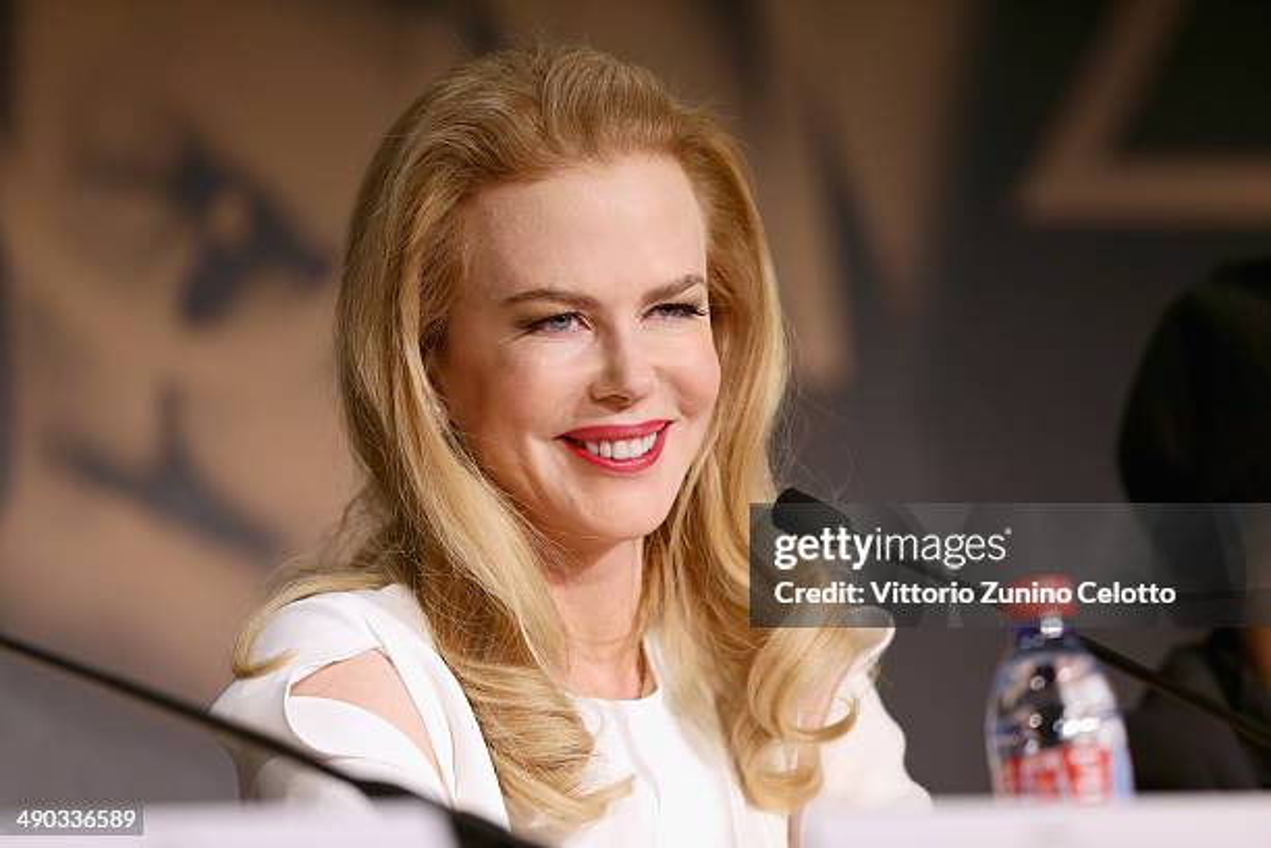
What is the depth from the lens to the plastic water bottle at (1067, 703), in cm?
411.3
